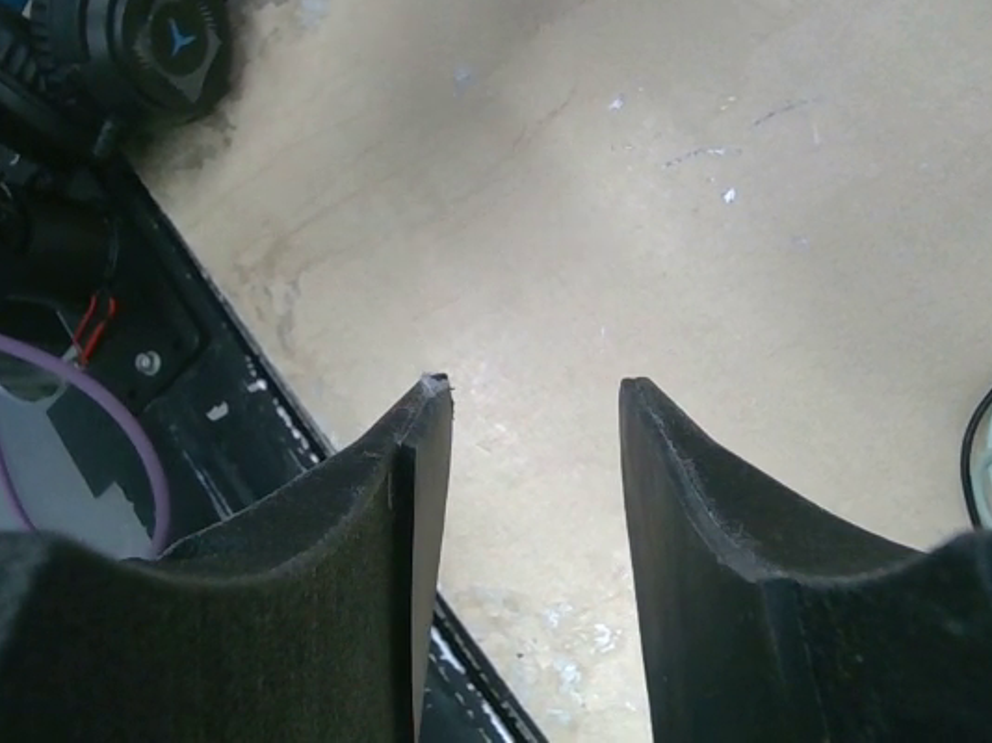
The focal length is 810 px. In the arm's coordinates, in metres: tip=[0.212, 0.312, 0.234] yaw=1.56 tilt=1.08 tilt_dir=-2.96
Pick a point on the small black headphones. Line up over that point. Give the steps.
Small black headphones: pixel (82, 69)
Going straight down, the gripper lands at: (712, 416)
Error right in the image ≈ -0.284 m
Error up in the image ≈ 0.169 m
Image right, in the arm's axes = (cos(yaw), sin(yaw)) = (cos(1.56), sin(1.56)) = (0.011, 1.000)
Image up, in the arm's axes = (-sin(yaw), cos(yaw)) = (-1.000, 0.011)
Move = error right × image right + error up × image up = -0.284 × (0.011, 1.000) + 0.169 × (-1.000, 0.011) = (-0.172, -0.282) m
Target = tip + move = (0.212, 0.312) + (-0.172, -0.282) = (0.040, 0.030) m
Length of the move = √((-0.172)² + (-0.282)²) = 0.330 m
Already lined up (within 0.02 m)? 0.330 ≥ 0.02, so no
